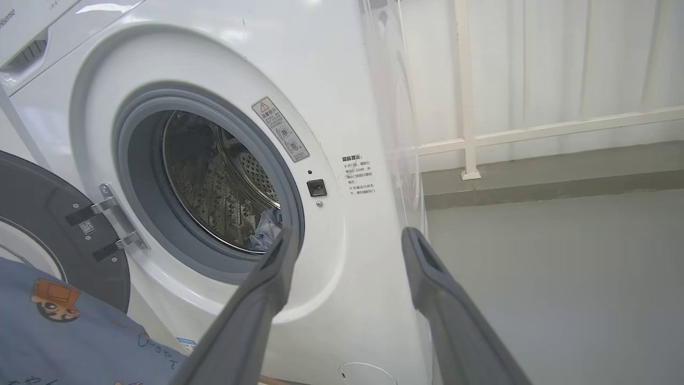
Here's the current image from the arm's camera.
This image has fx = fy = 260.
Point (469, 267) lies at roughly 70.9 cm from the camera.
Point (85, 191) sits 41.4 cm from the camera.
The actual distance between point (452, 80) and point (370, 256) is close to 77.5 cm.
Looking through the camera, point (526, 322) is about 53.5 cm away.
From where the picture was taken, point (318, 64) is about 23.5 cm away.
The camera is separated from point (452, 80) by 85.7 cm.
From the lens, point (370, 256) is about 31.5 cm away.
